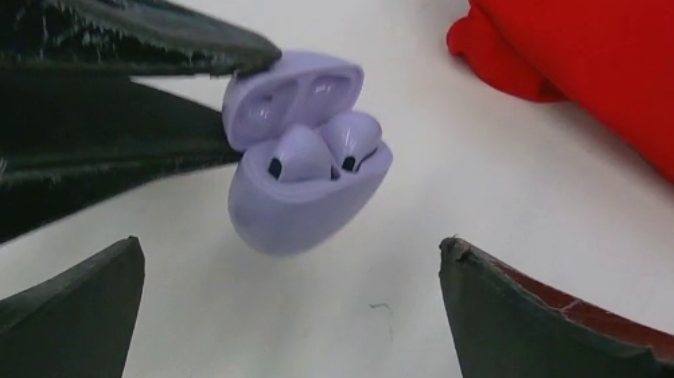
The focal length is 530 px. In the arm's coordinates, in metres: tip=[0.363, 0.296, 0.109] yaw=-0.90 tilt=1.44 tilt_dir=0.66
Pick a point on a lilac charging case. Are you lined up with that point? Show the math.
Lilac charging case: pixel (297, 207)
Where the gripper would land if it went straight down: (290, 248)
Offset right in the picture ≈ 0.000 m
Offset up in the picture ≈ -0.004 m
Picture right, in the arm's axes = (cos(yaw), sin(yaw)) = (cos(-0.90), sin(-0.90)) = (0.622, -0.783)
Picture up, in the arm's axes = (-sin(yaw), cos(yaw)) = (0.783, 0.622)
Move = offset right × picture right + offset up × picture up = 0.000 × (0.622, -0.783) + (-0.004) × (0.783, 0.622) = (-0.003, -0.002) m
Target = tip + move = (0.363, 0.296) + (-0.003, -0.002) = (0.360, 0.294) m
Length of the move = √((-0.003)² + (-0.002)²) = 0.004 m
Lined up (within 0.02 m)? 0.004 < 0.02, so yes
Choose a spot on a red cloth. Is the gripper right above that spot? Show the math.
Red cloth: pixel (620, 12)
Where the gripper would land if it went straight down: (290, 248)
Offset right in the picture ≈ 0.172 m
Offset up in the picture ≈ 0.154 m
Picture right, in the arm's axes = (cos(yaw), sin(yaw)) = (cos(-0.90), sin(-0.90)) = (0.622, -0.783)
Picture up, in the arm's axes = (-sin(yaw), cos(yaw)) = (0.783, 0.622)
Move = offset right × picture right + offset up × picture up = 0.172 × (0.622, -0.783) + 0.154 × (0.783, 0.622) = (0.228, -0.039) m
Target = tip + move = (0.363, 0.296) + (0.228, -0.039) = (0.591, 0.257) m
Length of the move = √(0.228² + (-0.039)²) = 0.231 m
Lined up (within 0.02 m)? 0.231 ≥ 0.02, so no
